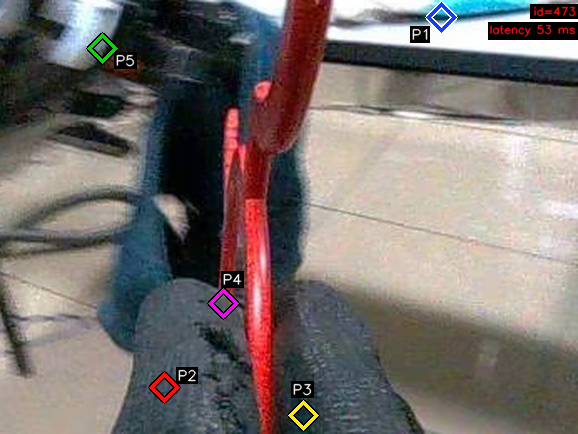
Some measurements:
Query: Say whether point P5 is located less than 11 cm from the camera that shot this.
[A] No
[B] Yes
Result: A
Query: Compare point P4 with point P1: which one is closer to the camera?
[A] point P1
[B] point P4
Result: B
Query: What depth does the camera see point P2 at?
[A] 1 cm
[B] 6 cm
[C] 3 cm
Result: B
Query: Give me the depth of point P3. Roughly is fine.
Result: 7 cm
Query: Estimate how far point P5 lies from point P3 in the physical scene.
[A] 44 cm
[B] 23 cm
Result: B
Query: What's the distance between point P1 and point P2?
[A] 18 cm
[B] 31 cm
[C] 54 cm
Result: C
